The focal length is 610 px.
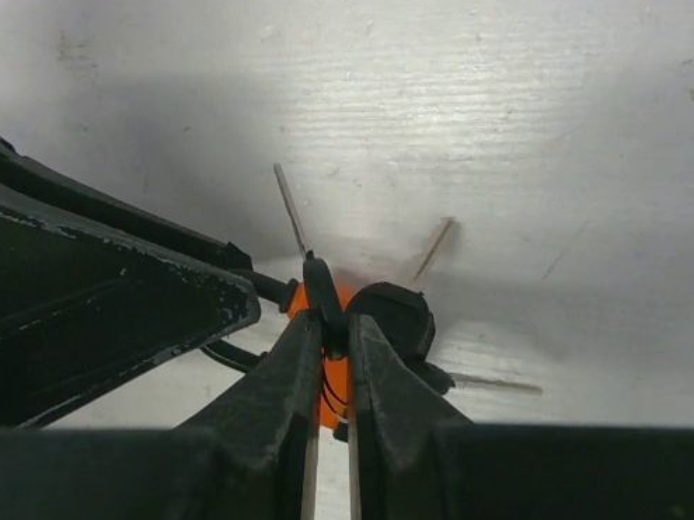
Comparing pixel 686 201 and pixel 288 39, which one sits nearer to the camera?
pixel 686 201

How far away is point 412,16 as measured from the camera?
0.588 ft

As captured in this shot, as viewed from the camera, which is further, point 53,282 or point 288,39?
point 288,39

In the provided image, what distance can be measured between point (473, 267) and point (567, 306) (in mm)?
30

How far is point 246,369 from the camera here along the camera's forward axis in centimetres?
21.6

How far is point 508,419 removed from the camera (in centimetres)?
19.3

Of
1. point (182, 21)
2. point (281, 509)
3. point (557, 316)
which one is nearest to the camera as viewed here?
point (281, 509)

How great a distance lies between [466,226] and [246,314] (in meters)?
0.071

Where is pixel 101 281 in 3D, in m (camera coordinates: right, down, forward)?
(-0.062, 0.005, 0.153)

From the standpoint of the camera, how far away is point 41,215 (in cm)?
14.1

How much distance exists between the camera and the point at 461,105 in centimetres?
17.9

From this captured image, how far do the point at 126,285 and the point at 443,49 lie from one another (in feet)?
0.365

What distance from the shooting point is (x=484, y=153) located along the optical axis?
0.591ft

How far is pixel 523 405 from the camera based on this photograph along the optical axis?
0.626ft

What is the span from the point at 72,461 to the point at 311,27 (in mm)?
179

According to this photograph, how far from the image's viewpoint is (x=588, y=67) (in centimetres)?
16.6

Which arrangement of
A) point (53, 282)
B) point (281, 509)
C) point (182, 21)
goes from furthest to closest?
point (182, 21) → point (53, 282) → point (281, 509)

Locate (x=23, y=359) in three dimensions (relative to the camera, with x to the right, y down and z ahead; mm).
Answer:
(-81, 25, 152)

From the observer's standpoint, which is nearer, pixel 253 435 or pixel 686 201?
pixel 253 435

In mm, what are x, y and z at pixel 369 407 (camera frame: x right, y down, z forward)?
(3, 21, 88)

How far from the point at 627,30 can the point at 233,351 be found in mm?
159

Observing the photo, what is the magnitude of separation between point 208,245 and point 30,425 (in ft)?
0.225

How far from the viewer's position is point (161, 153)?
218 mm
